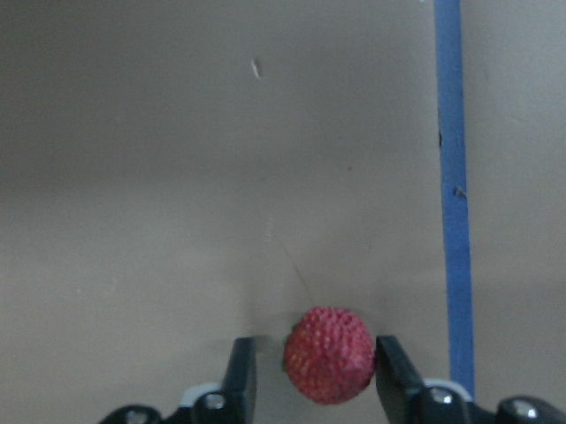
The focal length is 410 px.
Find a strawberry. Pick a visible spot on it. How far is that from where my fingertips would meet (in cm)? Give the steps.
Where the fingertips would meet: pixel (315, 361), depth: about 16.0 cm
Strawberry: pixel (329, 355), depth: about 12.9 cm
Ahead = object depth - fingertip depth = 12.9 - 16.0 = -3.1 cm
Right of the fingertips: about 0.2 cm
Down from the fingertips: about -1.3 cm
Distance = sqrt(ahead^2 + right^2 + down^2) = sqrt((-3.1)^2 + 0.2^2 + (-1.3)^2) = 3.4 cm
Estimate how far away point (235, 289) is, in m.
0.16
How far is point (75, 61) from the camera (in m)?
0.15
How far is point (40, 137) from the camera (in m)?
0.15
